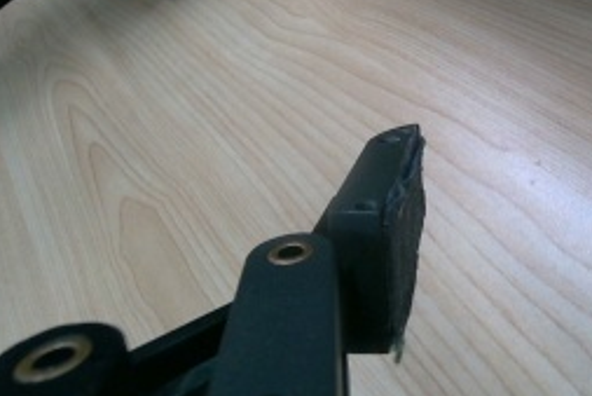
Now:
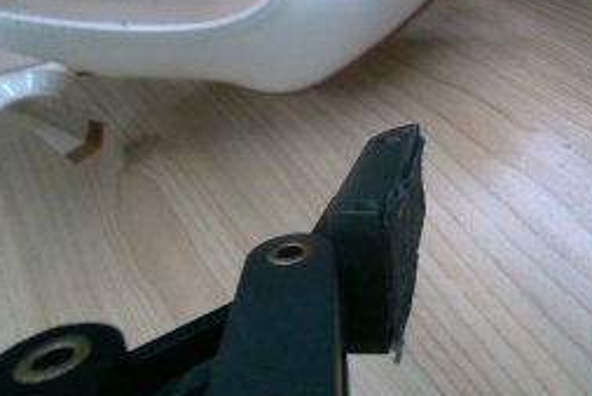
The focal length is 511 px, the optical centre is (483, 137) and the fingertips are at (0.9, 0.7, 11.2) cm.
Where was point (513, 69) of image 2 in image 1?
[487, 90]
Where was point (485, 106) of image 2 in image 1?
[460, 127]
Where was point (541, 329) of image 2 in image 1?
[511, 341]
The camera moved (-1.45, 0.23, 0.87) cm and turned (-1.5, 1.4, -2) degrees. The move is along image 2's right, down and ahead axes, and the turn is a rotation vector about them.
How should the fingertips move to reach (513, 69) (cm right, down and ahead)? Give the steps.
Same point in image 1: (487, 90)
Lens distortion: small
Corrected for the turn = (487, 90) rotated by (1.5, -1.4, 2) degrees = (476, 76)
Shift in x = 476 - 513 = -37 px
Pixels from centre = 476 - 483 = -7 px
Depth = (focal length * move right - pixels from centre * move ahead) / shift = (511 * (-1.45) - (-7) * 0.87) / (-37) = (-740.95 - (-6.09)) / (-37) = -734.86 / (-37) = 19.9 cm
Right of the camera = (x - centre x) * depth / focal length = (513 - 483) * 19.9 / 511 = 1.2 cm
Down from the camera = (y - centre y) * depth / focal length = (69 - 137) * 19.9 / 511 = -2.6 cm
Offset = (right, down, depth) - fingertips = (1.2, -2.6, 19.9) - (0.9, 0.7, 11.2) = (0.3, -3.3, 8.7) cm
Between the fingers? no
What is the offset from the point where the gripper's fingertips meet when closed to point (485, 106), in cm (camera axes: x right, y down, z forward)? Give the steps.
Same point in image 1: (460, 127)
Lens distortion: small
Corrected for the turn = (460, 127) rotated by (1.5, -1.4, 2) degrees = (448, 113)
Shift in x = 448 - 485 = -37 px
Pixels from centre = 448 - 483 = -35 px
Depth = (focal length * move right - pixels from centre * move ahead) / shift = (511 * (-1.45) - (-35) * 0.87) / (-37) = (-740.95 - (-30.45)) / (-37) = -710.5 / (-37) = 19.2 cm
Right of the camera = (x - centre x) * depth / focal length = (485 - 483) * 19.2 / 511 = 0.1 cm
Down from the camera = (y - centre y) * depth / focal length = (106 - 137) * 19.2 / 511 = -1.2 cm
Offset = (right, down, depth) - fingertips = (0.1, -1.2, 19.2) - (0.9, 0.7, 11.2) = (-0.8, -1.9, 8.0) cm
Between the fingers? no
